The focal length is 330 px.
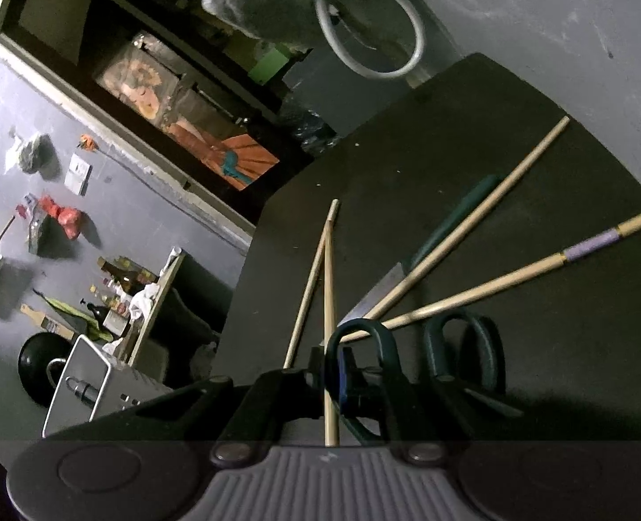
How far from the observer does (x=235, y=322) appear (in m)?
0.435

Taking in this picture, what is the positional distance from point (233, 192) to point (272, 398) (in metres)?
1.101

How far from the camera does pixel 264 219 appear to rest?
0.605 metres

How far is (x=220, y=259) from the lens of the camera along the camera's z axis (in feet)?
3.812

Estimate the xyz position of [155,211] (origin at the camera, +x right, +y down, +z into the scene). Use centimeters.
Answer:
(-56.7, -17.6, 102.9)

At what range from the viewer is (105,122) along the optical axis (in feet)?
2.696

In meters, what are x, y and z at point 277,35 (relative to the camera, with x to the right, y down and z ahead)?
(-0.087, -0.438, 0.527)

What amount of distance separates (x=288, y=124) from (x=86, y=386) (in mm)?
1682

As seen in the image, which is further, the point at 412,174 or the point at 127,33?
the point at 127,33

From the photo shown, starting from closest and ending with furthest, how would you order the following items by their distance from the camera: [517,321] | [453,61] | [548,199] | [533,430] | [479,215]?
[533,430]
[517,321]
[548,199]
[479,215]
[453,61]

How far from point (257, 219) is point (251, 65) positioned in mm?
1216

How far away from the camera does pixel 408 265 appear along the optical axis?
0.243 metres

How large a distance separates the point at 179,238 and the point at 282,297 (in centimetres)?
87.9

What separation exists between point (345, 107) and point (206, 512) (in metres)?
1.188

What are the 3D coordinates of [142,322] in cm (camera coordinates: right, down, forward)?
(-62.2, 20.9, 101.6)

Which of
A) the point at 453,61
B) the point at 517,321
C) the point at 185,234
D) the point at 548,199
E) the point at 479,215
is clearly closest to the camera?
the point at 517,321

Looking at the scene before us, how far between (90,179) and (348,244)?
42.66 inches

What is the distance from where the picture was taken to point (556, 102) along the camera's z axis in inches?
8.17

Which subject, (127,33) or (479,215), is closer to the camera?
(479,215)

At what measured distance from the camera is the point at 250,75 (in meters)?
1.701

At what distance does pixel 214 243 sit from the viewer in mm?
1108

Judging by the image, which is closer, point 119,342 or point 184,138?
point 119,342

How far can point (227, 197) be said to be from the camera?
3.547 ft
